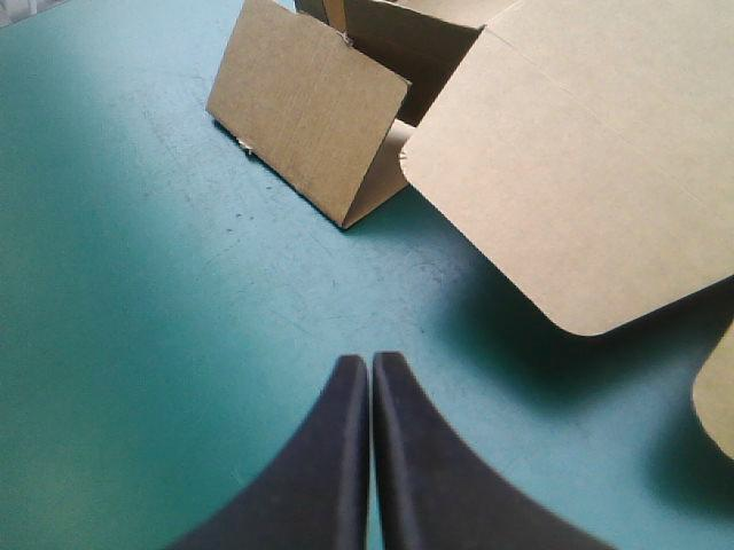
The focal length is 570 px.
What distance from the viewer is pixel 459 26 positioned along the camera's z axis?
31.7 centimetres

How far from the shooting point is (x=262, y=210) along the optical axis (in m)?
0.387

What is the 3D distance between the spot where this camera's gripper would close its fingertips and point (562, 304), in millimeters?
146

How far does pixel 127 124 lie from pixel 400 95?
0.255 m

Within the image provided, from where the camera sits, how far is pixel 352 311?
0.325 metres

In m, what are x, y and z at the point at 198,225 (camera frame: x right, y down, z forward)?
(-0.112, -0.015, 0.387)

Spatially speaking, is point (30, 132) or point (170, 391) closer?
point (170, 391)

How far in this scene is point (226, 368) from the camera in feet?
1.032

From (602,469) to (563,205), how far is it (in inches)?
4.68

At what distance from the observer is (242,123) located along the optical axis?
17.03 inches

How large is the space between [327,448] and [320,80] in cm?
33.1

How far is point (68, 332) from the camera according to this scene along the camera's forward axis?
0.346 m

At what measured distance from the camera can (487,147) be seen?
0.266 m

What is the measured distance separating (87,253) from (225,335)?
0.129m

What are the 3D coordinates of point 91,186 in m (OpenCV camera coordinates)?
(-0.204, -0.045, 0.429)

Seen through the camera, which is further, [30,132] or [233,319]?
[30,132]

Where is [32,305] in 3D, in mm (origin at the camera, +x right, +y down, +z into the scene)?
(-210, 37, 364)

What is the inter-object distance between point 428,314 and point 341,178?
0.359ft

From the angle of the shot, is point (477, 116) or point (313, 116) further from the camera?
point (313, 116)

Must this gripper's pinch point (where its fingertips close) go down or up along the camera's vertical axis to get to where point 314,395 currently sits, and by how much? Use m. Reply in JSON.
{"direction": "down", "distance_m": 0.047}

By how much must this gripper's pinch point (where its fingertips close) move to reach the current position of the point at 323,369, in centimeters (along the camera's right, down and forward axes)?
(-2.2, 3.5, 18.5)

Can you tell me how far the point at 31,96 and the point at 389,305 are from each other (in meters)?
0.409

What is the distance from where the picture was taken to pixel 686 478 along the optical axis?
24.8cm

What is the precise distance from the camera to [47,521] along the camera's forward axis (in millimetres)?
277

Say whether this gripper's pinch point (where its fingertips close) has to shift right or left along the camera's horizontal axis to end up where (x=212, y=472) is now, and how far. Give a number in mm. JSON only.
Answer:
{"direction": "left", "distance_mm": 75}
